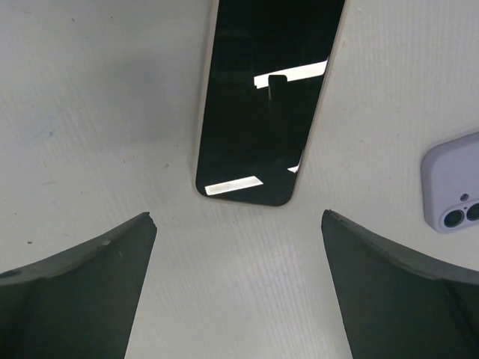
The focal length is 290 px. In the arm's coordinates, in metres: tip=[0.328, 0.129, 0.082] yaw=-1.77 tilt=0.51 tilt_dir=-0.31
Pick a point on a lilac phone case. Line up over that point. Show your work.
Lilac phone case: pixel (453, 187)
Spot straight below the gripper: (233, 175)
Error right in the picture ≈ 0.166 m
Error up in the picture ≈ -0.013 m
Picture right, in the arm's axes = (cos(yaw), sin(yaw)) = (cos(-1.77), sin(-1.77)) = (-0.198, -0.980)
Picture up, in the arm's axes = (-sin(yaw), cos(yaw)) = (0.980, -0.198)
Move = error right * picture right + error up * picture up = 0.166 * (-0.198, -0.980) + (-0.013) * (0.980, -0.198) = (-0.046, -0.160) m
Goal = tip + move = (0.328, 0.129) + (-0.046, -0.160) = (0.282, -0.031) m
Length of the move = sqrt((-0.046)^2 + (-0.160)^2) = 0.166 m
Lined up to begin with (within 0.02 m)? 0.166 >= 0.02, so no
